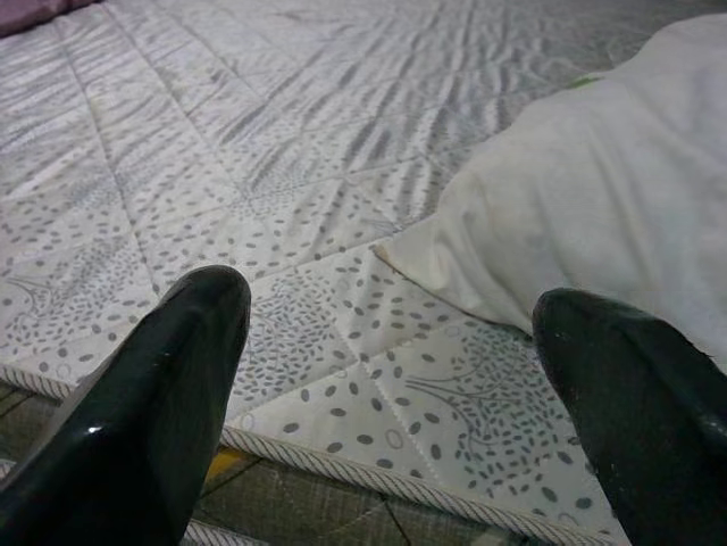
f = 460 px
**Which is nearer to the camera, would you say: the point at (x=708, y=254) or the point at (x=331, y=349)?**
the point at (x=708, y=254)

**Which is the more distant of the point at (x=486, y=188) and the point at (x=437, y=56)?**
It would be the point at (x=437, y=56).

**In terms of distance to the camera, which is greater: the point at (x=372, y=165) or the point at (x=586, y=56)?**
the point at (x=586, y=56)

